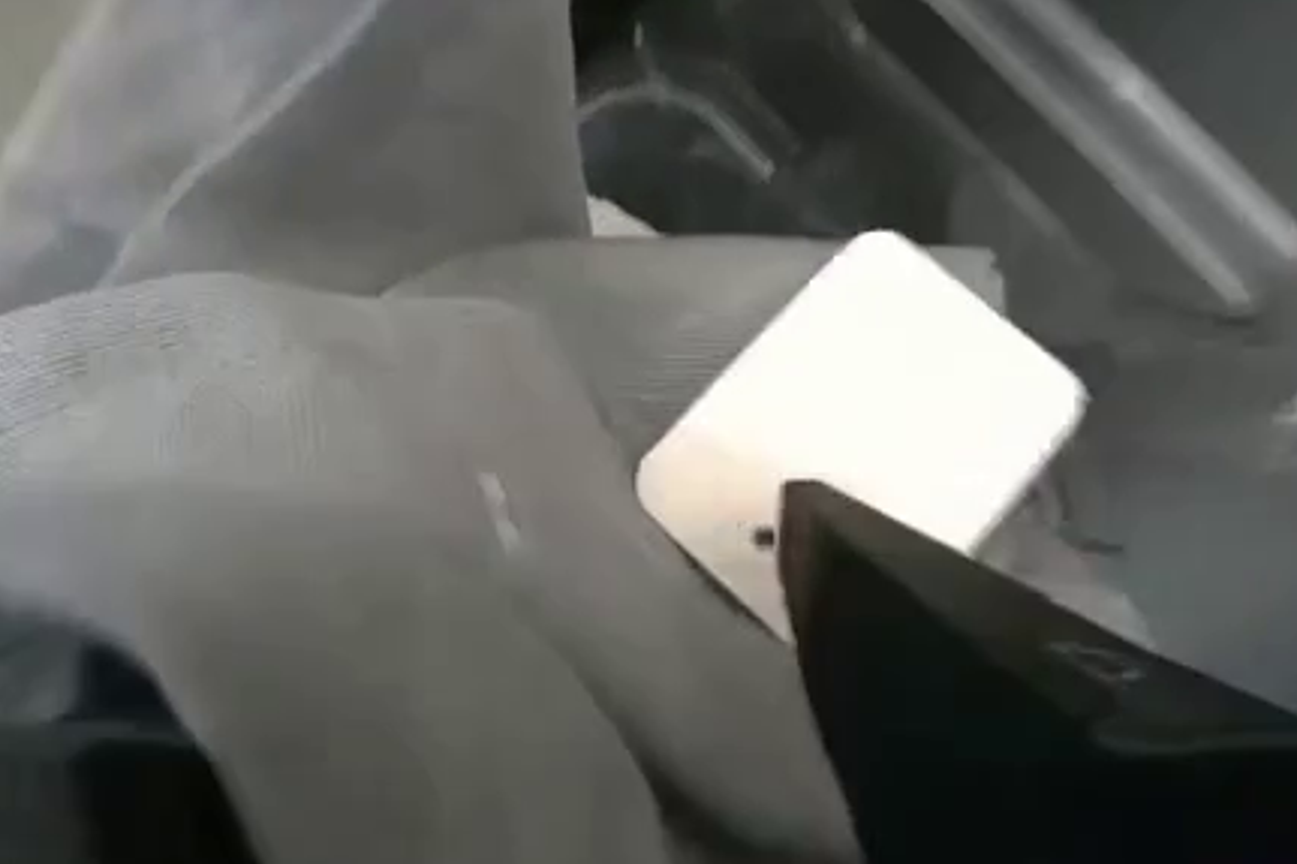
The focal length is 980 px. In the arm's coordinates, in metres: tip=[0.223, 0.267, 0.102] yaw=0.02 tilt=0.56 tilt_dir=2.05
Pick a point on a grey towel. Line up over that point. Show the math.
Grey towel: at (314, 492)
Where the gripper would land: (619, 519)
Error right in the picture ≈ -0.022 m
Error up in the picture ≈ 0.003 m
Picture right, in the arm's axes = (cos(yaw), sin(yaw)) = (cos(0.02), sin(0.02)) = (1.000, 0.020)
Picture up, in the arm's axes = (-sin(yaw), cos(yaw)) = (-0.020, 1.000)
Move = error right · picture right + error up · picture up = -0.022 · (1.000, 0.020) + 0.003 · (-0.020, 1.000) = (-0.022, 0.003) m
Goal = tip + move = (0.223, 0.267) + (-0.022, 0.003) = (0.201, 0.270) m
Length of the move = √((-0.022)² + 0.003²) = 0.022 m
Lined up to begin with (within 0.02 m)? 0.022 ≥ 0.02, so no
